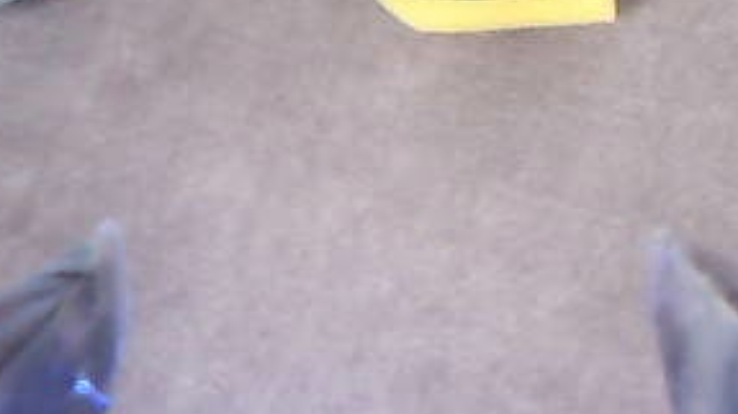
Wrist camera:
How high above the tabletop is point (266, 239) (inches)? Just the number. 0.0
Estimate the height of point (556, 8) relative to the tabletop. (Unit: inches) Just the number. 0.7
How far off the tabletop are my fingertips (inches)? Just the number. 7.5
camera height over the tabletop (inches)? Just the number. 12.4
